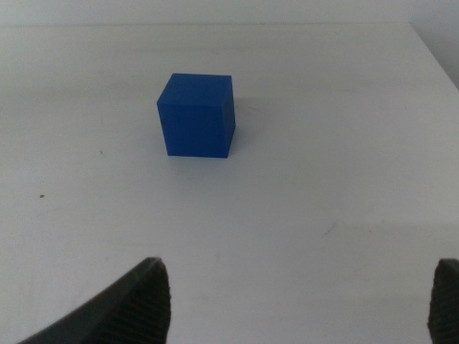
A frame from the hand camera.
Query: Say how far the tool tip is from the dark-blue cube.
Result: 0.245 m
